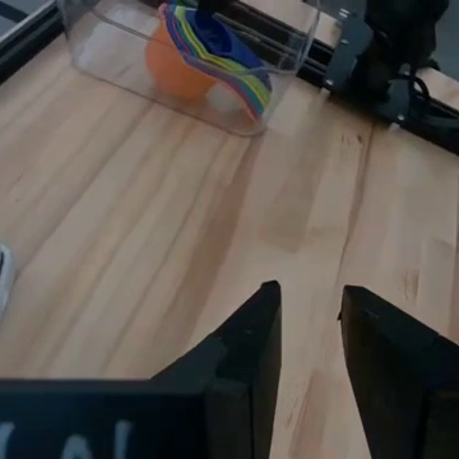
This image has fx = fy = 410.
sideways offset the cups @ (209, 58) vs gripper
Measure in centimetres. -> 8.4 centimetres to the left
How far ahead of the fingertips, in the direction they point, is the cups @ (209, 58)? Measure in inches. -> 14.3 inches
